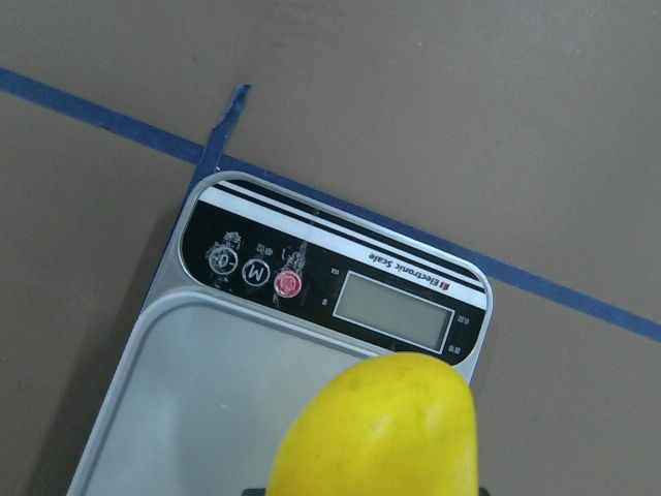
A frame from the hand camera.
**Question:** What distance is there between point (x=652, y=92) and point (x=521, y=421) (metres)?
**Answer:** Looks like 0.197 m.

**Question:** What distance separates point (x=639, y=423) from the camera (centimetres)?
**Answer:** It's roughly 26.2 cm from the lens.

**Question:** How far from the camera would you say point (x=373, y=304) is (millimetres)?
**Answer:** Around 211 mm.

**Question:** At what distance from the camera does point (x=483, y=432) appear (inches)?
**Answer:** Close to 9.6 in.

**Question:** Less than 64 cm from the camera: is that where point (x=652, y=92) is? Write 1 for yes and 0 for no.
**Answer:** 1

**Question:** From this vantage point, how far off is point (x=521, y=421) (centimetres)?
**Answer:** 24.7 cm from the camera.

